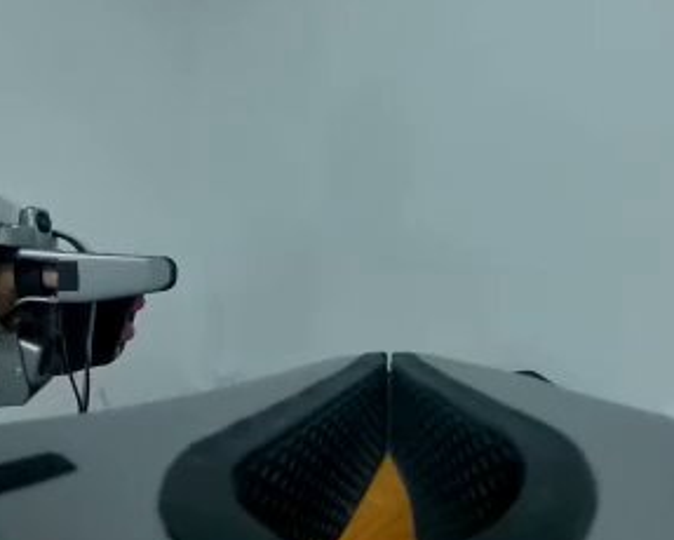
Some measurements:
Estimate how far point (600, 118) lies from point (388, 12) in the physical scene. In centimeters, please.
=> 57.5 cm
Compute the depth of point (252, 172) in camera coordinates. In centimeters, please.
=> 108.1 cm
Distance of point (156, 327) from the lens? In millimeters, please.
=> 1166 mm
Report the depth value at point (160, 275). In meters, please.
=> 0.239 m
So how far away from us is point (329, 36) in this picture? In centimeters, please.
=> 83.0 cm
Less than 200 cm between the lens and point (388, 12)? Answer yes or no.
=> yes
